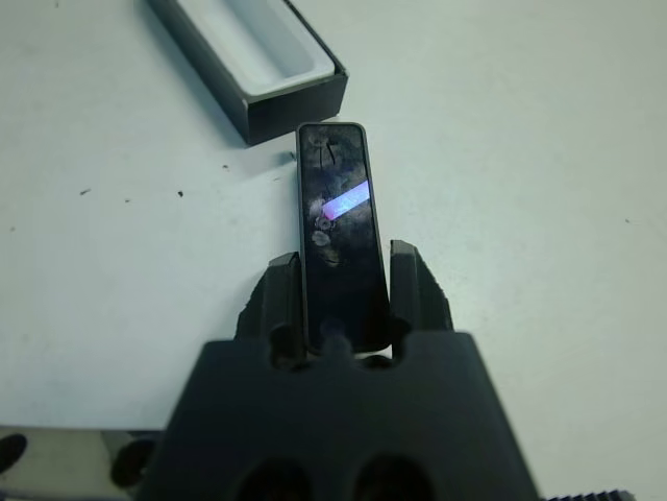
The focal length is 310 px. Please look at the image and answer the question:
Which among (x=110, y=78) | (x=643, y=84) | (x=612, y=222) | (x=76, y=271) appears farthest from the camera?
(x=643, y=84)

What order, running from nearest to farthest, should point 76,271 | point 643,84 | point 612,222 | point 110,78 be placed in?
1. point 76,271
2. point 110,78
3. point 612,222
4. point 643,84

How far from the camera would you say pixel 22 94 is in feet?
0.347

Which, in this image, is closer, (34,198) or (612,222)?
(34,198)

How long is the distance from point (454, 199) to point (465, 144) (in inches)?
1.23

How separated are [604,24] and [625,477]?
282 millimetres

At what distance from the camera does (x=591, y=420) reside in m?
0.114

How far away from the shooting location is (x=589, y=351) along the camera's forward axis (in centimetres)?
12.3

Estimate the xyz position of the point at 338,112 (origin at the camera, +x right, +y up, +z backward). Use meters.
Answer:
(-0.003, 0.067, -0.133)

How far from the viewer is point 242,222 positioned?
10.8cm

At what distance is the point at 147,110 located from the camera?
114 mm

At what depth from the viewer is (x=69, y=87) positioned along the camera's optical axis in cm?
11.0

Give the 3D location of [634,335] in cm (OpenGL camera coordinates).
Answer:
(12.4, -2.9, -13.0)

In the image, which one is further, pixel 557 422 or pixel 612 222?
pixel 612 222

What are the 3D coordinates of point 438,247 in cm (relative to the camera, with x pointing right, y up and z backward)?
(3.7, 0.8, -12.2)

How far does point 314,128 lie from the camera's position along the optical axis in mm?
119

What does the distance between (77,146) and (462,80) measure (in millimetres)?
168

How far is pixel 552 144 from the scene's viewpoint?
0.156 m

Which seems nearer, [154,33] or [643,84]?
[154,33]

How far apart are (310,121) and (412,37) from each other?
0.274 feet

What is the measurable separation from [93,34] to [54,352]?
0.124 m

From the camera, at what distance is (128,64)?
0.390ft

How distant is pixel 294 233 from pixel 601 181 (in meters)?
0.158
